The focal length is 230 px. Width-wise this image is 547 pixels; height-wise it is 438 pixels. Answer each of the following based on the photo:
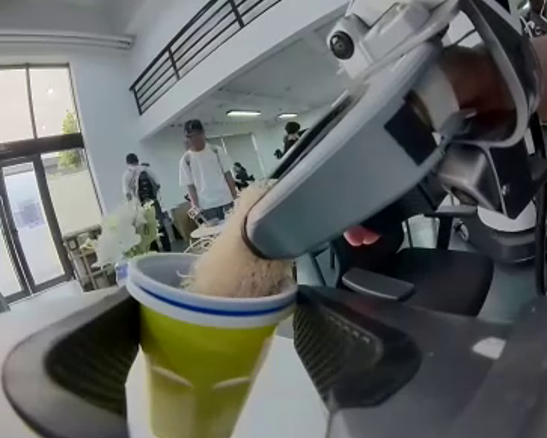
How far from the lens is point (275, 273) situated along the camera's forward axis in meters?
0.097

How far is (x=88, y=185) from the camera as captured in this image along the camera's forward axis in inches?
131.51

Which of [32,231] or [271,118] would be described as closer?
[32,231]

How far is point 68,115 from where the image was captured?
2.897 m

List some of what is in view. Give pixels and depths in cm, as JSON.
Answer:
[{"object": "upright yellow-green cup", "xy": [193, 381], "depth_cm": 9.4}]

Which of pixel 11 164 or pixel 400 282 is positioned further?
pixel 11 164

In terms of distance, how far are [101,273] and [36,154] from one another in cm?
257.1

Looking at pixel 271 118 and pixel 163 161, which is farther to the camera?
pixel 271 118

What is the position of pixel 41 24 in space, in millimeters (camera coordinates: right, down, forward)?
(-4067, -3495, 1770)

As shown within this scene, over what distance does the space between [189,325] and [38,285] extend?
4.661 m

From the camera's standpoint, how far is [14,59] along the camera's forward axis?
1741mm

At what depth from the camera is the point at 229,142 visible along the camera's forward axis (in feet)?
18.989

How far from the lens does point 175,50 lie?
9.866 feet

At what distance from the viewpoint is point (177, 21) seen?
2777 mm

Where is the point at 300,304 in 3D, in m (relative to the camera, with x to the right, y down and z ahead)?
(0.014, 0.041, 0.110)

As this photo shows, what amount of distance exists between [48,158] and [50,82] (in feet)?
5.421

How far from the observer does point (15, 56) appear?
1.711 metres

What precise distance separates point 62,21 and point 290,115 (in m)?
5.959
